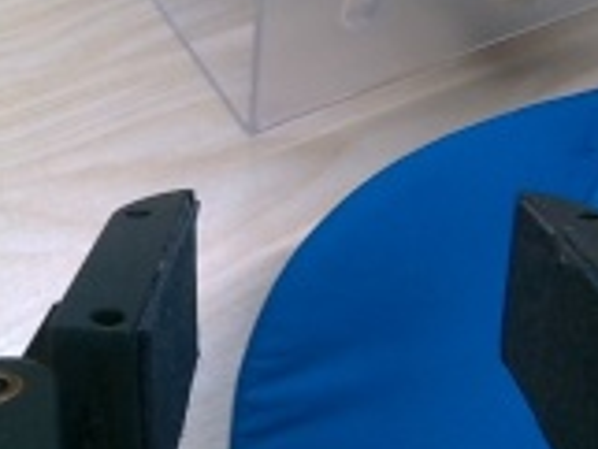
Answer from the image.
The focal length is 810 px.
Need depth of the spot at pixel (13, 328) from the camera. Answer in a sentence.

It's roughly 172 mm from the lens.

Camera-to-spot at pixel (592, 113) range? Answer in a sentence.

That's 169 mm.

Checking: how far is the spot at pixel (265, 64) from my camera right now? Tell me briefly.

Roughly 185 mm from the viewpoint.

